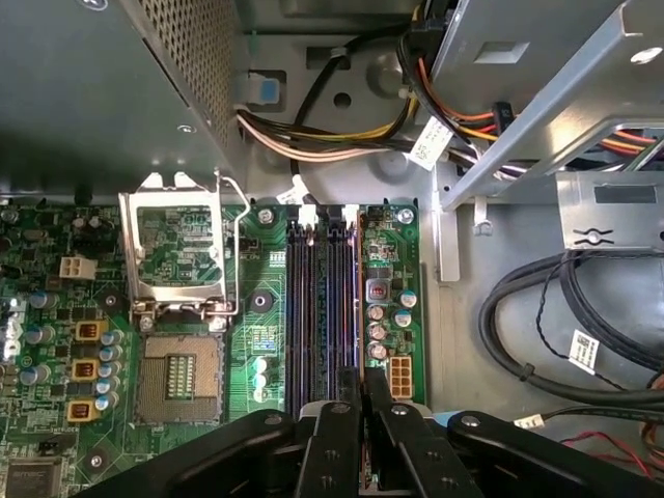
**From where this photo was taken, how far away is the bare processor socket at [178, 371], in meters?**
0.199 meters.

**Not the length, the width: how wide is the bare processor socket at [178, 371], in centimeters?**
4.0 centimeters.

